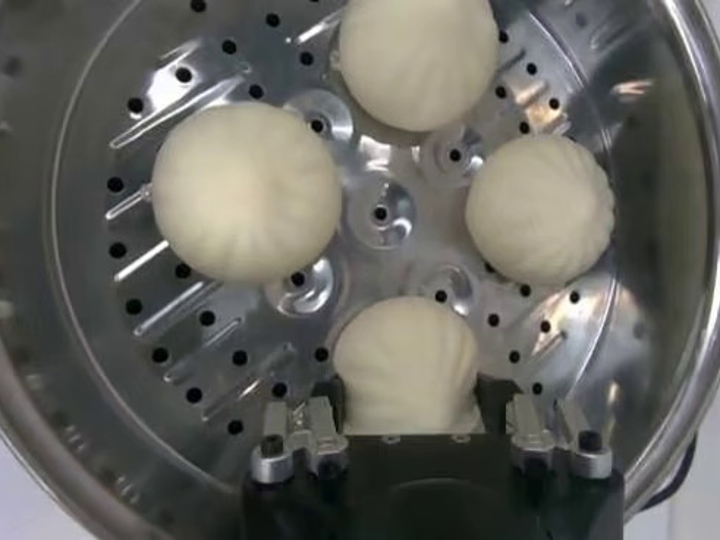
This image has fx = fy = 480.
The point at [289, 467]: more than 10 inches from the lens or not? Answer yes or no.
no

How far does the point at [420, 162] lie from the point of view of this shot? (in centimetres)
24.2 centimetres

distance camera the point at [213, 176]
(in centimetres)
17.9 centimetres

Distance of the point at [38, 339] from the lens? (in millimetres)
169 millimetres

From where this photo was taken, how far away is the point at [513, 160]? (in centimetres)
21.9 centimetres

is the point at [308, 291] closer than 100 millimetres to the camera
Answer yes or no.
no

